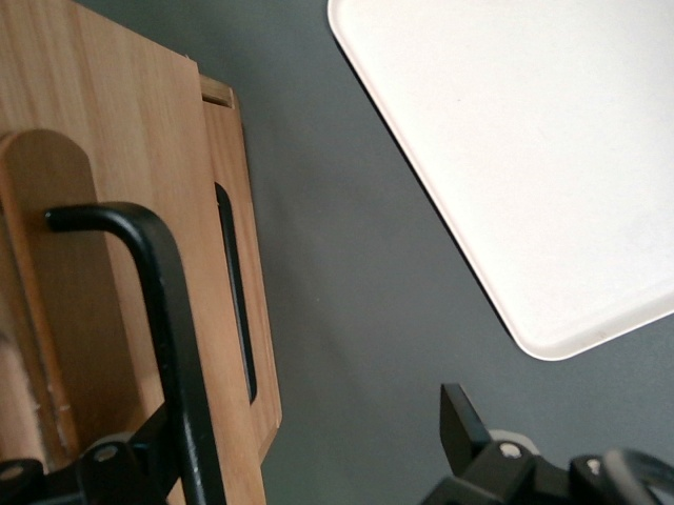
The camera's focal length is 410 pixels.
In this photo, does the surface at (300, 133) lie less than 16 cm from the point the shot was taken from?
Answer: no
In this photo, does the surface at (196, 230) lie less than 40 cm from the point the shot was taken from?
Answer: yes
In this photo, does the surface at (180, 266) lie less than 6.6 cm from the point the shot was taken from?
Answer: no
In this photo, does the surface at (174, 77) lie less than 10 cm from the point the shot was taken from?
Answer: no
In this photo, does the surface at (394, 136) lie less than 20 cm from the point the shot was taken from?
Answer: no
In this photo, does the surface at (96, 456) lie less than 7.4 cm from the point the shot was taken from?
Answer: no
